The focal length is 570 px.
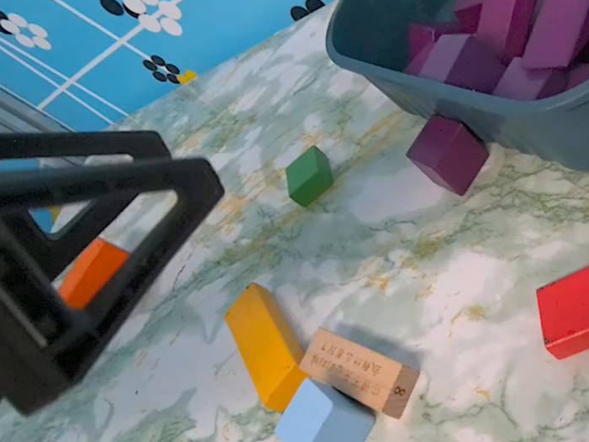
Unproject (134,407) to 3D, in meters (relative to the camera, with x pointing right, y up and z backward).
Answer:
(-0.104, -0.125, -0.462)

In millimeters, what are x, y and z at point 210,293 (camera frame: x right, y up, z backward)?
(-54, -51, -464)

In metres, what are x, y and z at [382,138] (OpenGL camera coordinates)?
(0.063, 0.055, -0.407)

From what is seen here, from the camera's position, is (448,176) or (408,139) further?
(408,139)

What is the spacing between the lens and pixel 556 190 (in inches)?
10.67

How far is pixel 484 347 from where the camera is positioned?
0.851 feet

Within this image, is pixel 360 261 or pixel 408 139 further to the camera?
pixel 408 139

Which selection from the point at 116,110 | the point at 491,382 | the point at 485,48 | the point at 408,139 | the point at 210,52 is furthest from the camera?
the point at 116,110

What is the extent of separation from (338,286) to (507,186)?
122mm

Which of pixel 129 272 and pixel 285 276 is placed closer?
pixel 129 272

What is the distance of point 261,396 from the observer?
0.342m

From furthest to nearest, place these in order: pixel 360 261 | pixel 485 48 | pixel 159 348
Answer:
pixel 159 348
pixel 360 261
pixel 485 48

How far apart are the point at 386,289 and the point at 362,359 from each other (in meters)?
0.048

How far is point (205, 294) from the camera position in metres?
0.468

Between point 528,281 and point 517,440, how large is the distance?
0.074 m

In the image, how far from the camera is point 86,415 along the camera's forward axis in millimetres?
503

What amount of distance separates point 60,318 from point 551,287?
7.03 inches

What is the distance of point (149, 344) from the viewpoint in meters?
0.490

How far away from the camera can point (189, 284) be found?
0.493 metres

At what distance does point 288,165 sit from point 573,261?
24.5 centimetres

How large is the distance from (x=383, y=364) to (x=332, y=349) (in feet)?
0.132

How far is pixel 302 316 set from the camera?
37.3 cm

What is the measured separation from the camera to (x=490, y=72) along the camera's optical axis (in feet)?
0.934
